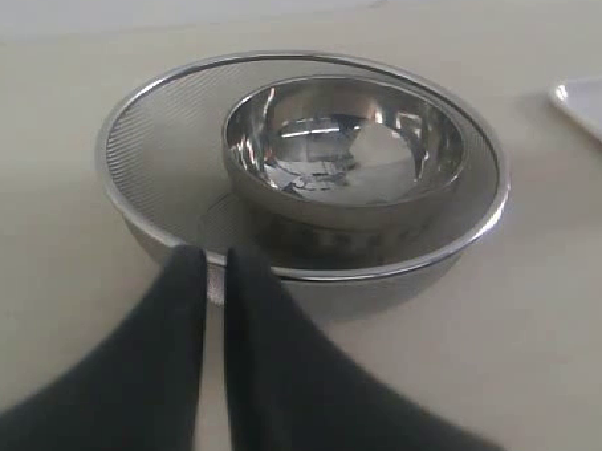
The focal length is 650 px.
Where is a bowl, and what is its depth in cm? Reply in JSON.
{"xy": [341, 157], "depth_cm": 35.5}
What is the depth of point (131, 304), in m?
0.342
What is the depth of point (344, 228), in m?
0.287
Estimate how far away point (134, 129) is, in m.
0.354
